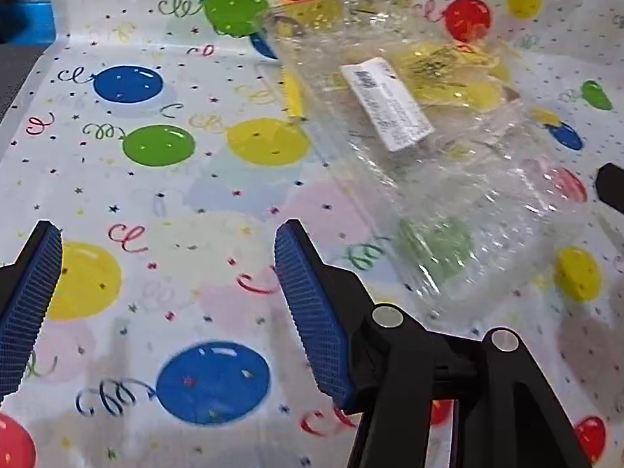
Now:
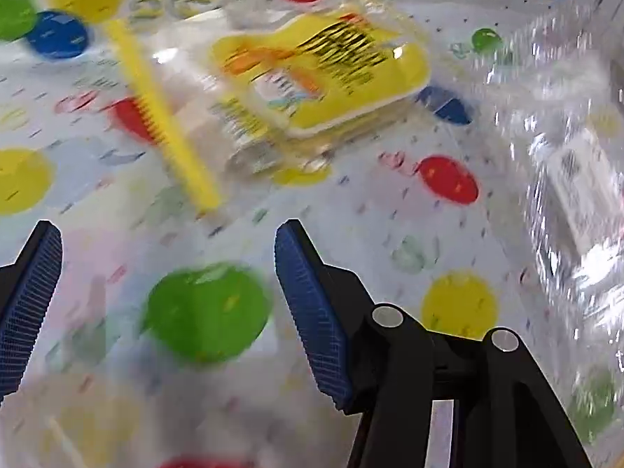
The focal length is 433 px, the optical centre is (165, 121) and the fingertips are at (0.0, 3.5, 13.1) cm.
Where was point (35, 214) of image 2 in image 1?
[296, 168]
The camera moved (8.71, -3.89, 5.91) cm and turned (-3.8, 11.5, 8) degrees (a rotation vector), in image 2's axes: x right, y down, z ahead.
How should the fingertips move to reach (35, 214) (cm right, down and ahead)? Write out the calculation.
Match in image 1: (296, 168)
Lens distortion: too large to triangulate
Depth by eye: about 18.7 cm
Right of the camera: about -5.9 cm
Down from the camera: about 4.2 cm
From the fingertips = (right, down, depth) - fingertips = (-5.9, 4.2, 18.7) - (0.0, 3.5, 13.1) = (-5.9, 0.7, 5.6) cm
Would the fingertips close on that exact spot? no
